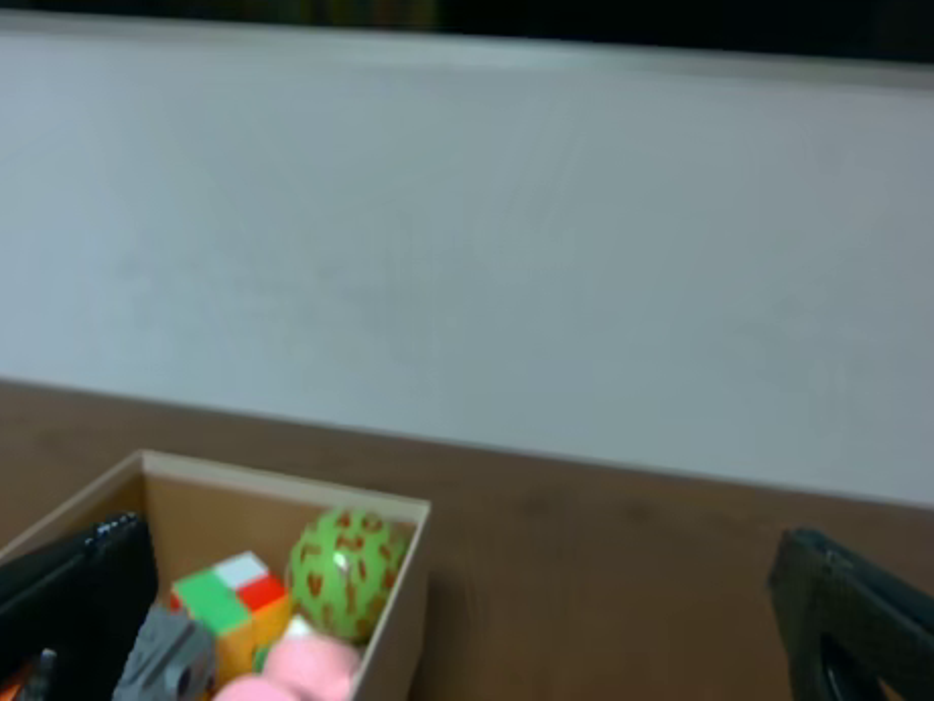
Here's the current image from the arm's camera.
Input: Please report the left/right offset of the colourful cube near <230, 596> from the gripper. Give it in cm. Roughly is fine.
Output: In the left-right direction, the colourful cube near <230, 596> is displaced from the claw by 12cm to the left.
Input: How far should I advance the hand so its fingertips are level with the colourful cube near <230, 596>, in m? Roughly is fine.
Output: Depth-wise, along the approach, the colourful cube near <230, 596> lies in front of the fingers by 0.19m.
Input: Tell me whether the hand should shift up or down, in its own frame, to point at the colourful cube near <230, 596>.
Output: In the gripper's frame, pointing straight at the colourful cube near <230, 596> requires the gripper to move down.
